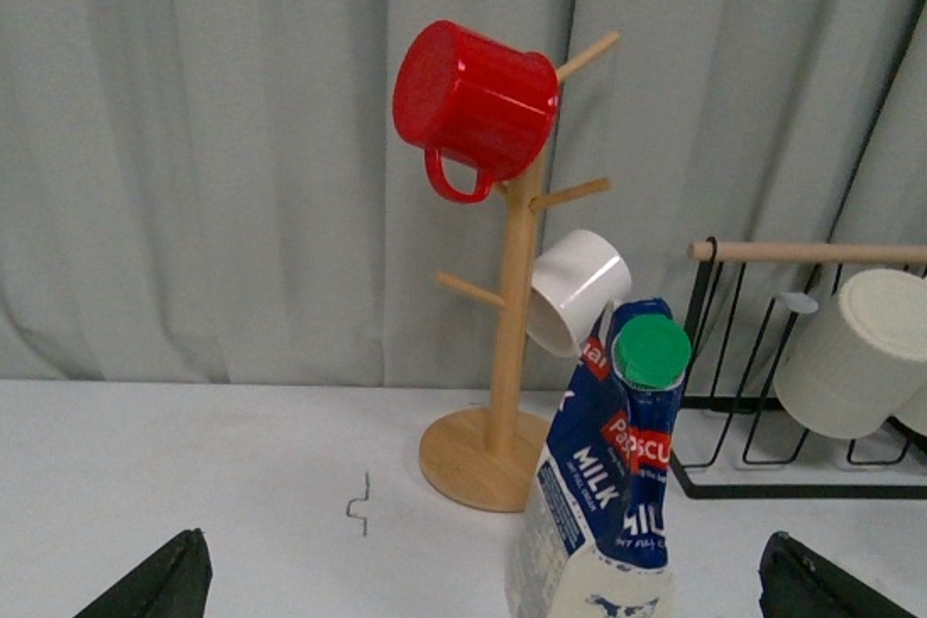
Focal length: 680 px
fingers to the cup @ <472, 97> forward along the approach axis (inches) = 12.2
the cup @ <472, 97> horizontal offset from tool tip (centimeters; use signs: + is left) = -2.4
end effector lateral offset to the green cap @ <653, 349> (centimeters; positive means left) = -9.3
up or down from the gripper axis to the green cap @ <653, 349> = down
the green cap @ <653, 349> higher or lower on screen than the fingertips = higher
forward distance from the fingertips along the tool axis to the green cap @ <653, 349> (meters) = 0.176
